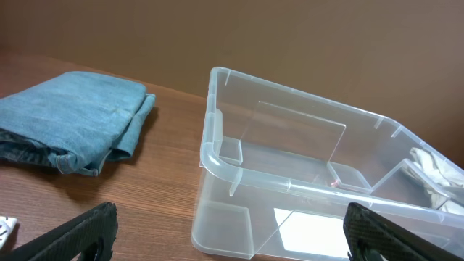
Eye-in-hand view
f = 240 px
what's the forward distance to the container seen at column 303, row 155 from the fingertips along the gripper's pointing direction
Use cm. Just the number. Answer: 35.6
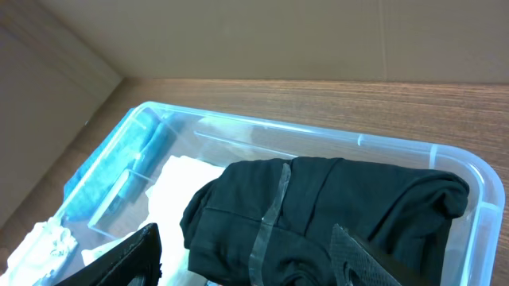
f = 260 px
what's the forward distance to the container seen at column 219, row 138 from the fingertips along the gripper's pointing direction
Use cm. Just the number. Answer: 21.0
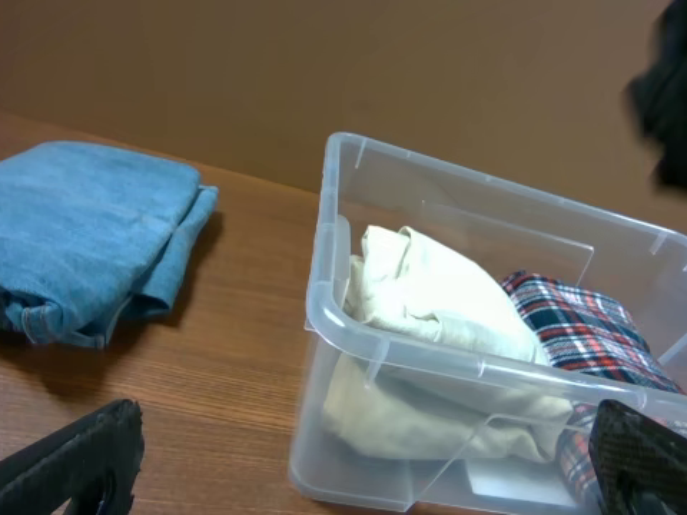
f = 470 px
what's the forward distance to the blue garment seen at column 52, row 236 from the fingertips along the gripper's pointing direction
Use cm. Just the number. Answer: 21.1
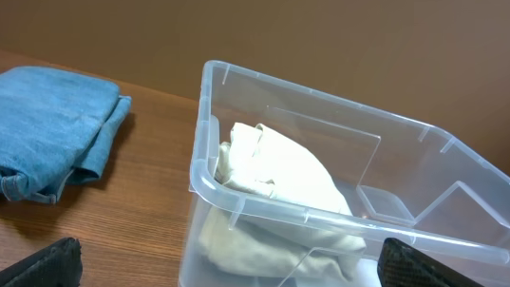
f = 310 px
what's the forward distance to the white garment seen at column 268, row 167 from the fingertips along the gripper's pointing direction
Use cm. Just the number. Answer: 21.8
